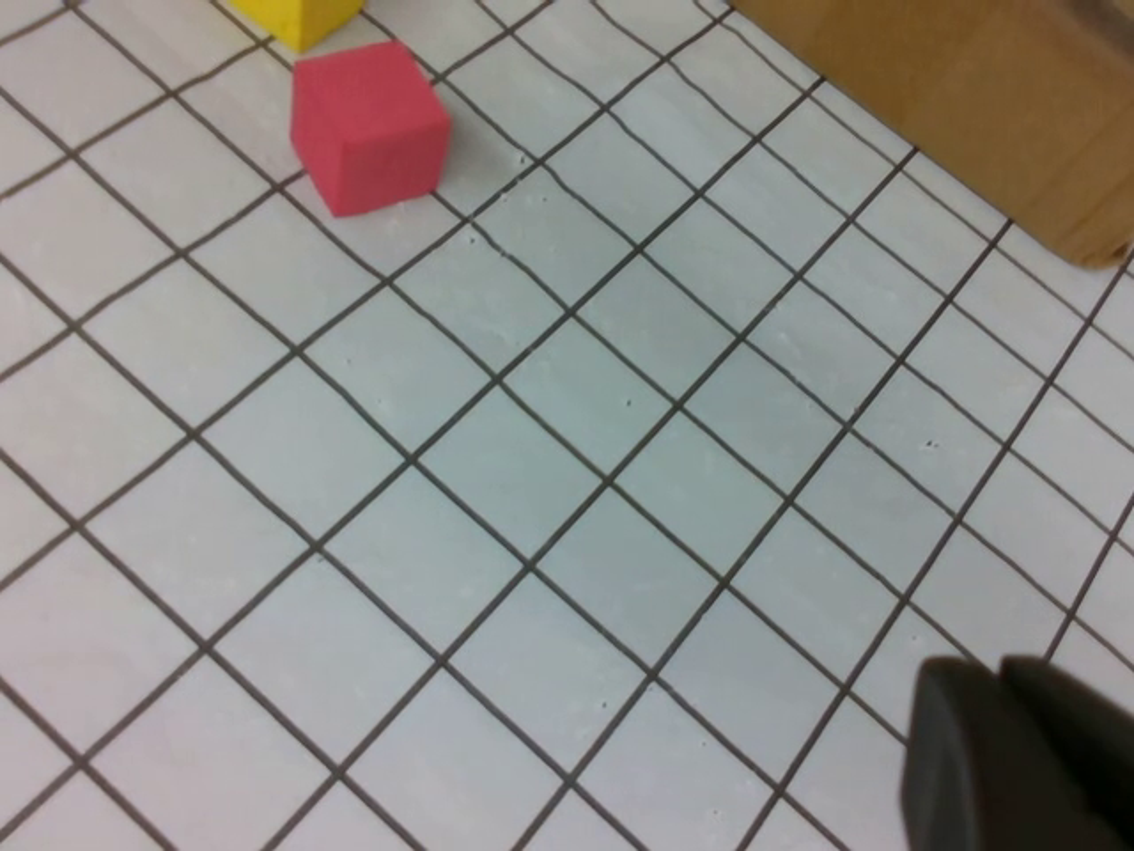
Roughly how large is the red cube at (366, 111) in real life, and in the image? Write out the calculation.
True size ≈ 4.9 cm
Endpoints: (351, 49), (389, 204)
Apparent size = √((389 - 351)² + (204 - 49)²) = 160 px
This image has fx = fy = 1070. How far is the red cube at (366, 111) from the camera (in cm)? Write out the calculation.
Depth = focal length × true size / apparent size = 1070 × 4.9 / 160 = 32.8 cm
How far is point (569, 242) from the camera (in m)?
0.366
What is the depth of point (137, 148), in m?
0.335
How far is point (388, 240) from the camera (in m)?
0.345
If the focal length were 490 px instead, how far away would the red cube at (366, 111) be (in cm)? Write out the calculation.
Depth = focal length × true size / apparent size = 490 × 4.9 / 160 = 15.0 cm
